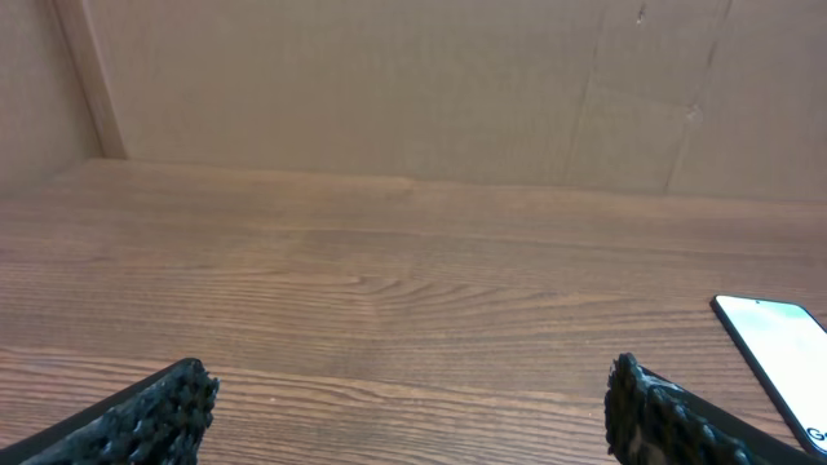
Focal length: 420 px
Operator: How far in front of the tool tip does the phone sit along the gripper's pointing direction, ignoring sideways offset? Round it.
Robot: 8 inches
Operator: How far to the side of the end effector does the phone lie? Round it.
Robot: right: 12 inches
